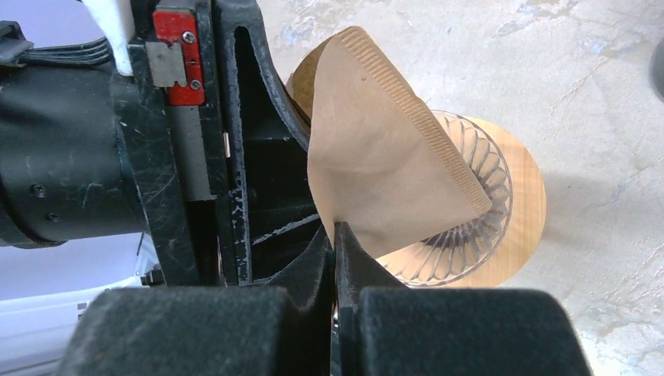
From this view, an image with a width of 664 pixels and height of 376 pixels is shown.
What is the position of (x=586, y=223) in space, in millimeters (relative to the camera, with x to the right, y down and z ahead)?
(219, 26, 296)

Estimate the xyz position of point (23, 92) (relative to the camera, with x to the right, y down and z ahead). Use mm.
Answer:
(-80, -26, 86)

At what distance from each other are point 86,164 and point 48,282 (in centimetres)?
67.5

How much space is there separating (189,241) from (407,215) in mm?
88

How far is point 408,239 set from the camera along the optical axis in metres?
0.15

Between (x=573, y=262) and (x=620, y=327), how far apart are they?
2.32 inches

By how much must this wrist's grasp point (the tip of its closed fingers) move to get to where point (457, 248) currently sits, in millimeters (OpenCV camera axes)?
(64, 14, 28)

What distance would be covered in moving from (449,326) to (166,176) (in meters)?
0.08

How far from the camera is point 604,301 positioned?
28.4 centimetres

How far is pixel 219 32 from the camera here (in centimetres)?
7.9

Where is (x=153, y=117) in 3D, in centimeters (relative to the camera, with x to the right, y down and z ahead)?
(-4.3, -1.8, 7.8)

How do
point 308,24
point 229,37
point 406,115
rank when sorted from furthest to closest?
1. point 308,24
2. point 406,115
3. point 229,37

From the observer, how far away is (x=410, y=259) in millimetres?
188

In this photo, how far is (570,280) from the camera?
0.979ft

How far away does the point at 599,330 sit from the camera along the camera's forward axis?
28.4cm

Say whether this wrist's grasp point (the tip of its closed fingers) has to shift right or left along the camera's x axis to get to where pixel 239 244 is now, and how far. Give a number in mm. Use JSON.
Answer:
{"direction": "left", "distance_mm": 33}

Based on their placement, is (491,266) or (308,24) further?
(308,24)

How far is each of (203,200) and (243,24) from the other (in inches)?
2.10

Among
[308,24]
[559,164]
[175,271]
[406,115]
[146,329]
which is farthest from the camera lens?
[308,24]

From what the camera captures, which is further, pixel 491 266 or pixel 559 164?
pixel 559 164

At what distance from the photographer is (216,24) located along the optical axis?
0.08 m

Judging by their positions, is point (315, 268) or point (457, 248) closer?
point (315, 268)

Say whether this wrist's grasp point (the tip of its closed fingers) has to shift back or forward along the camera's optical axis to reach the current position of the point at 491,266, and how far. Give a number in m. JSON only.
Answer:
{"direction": "forward", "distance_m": 0.055}

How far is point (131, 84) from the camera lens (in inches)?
2.91

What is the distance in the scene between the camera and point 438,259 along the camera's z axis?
182 millimetres

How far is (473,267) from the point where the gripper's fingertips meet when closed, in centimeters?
7.7

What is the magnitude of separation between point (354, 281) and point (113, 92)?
6.9cm
